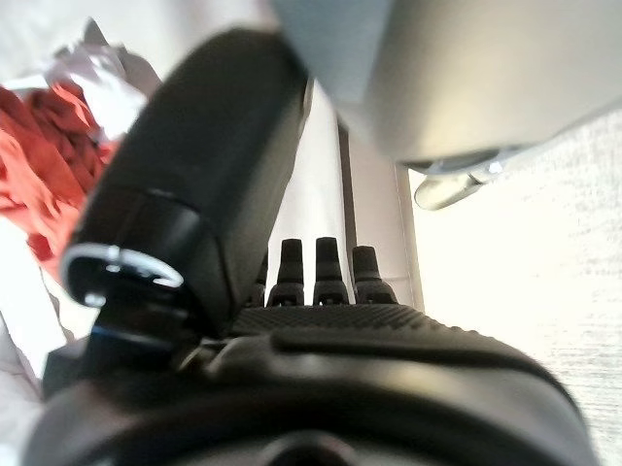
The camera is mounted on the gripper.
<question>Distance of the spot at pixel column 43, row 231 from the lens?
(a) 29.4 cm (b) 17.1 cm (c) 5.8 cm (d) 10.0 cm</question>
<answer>(a)</answer>
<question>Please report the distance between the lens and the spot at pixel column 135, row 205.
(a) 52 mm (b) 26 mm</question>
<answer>(a)</answer>
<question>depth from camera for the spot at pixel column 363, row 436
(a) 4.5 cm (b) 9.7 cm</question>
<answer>(a)</answer>
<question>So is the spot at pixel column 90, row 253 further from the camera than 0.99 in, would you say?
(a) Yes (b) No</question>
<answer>(a)</answer>
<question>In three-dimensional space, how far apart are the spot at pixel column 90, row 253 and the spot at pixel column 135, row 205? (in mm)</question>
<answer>12 mm</answer>
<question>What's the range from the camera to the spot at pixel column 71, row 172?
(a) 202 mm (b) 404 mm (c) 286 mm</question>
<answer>(c)</answer>
